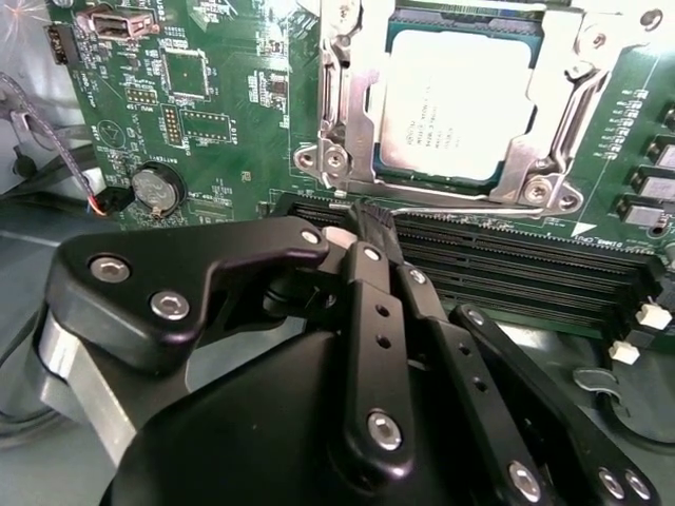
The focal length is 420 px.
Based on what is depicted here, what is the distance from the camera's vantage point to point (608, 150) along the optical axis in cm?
13.0

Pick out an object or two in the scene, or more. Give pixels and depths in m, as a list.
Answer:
- silvery cover (352,116): 0.137 m
- dull silver cpu (449,101): 0.126 m

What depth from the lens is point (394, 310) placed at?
0.314 ft

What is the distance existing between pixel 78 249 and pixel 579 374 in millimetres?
176

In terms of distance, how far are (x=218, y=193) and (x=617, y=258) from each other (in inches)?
6.15

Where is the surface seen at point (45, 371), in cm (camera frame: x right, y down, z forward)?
(-5.3, 2.2, 7.5)

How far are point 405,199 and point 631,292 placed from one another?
0.089 m

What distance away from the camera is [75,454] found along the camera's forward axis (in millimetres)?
132

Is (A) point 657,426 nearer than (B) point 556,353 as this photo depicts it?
Yes

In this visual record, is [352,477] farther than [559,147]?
No

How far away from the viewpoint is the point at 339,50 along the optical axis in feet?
0.412

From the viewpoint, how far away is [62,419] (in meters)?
0.132

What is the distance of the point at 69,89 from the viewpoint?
0.593 ft

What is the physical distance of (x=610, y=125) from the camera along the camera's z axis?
0.413 ft

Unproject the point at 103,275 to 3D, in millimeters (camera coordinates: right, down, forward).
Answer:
(-40, 4, 72)

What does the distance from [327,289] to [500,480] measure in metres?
0.060

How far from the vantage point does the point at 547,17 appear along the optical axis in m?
0.108

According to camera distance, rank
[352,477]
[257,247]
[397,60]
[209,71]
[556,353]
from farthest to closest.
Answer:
[556,353] > [209,71] > [397,60] > [257,247] > [352,477]
